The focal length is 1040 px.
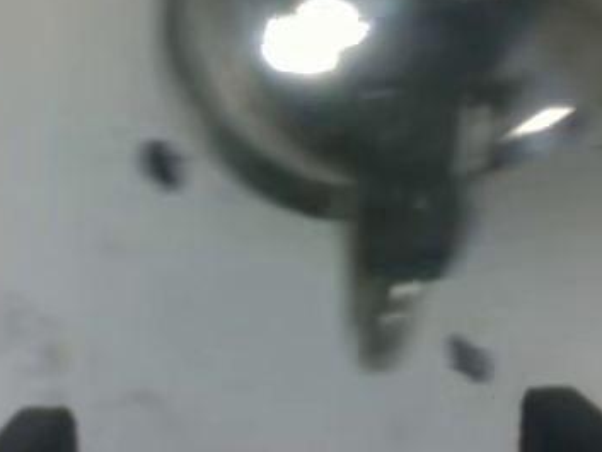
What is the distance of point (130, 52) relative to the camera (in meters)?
0.238

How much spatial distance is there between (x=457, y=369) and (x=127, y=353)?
8.0 centimetres

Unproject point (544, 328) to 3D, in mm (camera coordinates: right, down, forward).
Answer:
(59, 25, 256)

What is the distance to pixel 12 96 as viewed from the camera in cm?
23.7

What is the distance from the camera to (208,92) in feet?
0.792

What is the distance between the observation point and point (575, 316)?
25.7cm

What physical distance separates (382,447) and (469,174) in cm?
6.9

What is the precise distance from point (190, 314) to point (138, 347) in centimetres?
1.4

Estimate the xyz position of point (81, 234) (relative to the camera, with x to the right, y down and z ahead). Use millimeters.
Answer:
(-52, 2, 242)

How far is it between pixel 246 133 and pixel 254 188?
13mm

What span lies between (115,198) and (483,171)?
3.44 inches

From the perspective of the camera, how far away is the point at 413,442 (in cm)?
25.6

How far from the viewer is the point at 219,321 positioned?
0.816 ft

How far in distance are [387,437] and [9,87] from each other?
122mm

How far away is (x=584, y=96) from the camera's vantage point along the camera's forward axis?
25.1 cm

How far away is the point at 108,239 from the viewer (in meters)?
0.243

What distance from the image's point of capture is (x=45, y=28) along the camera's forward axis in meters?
0.236

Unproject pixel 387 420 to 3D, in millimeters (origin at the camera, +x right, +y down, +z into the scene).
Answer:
(21, 47, 255)
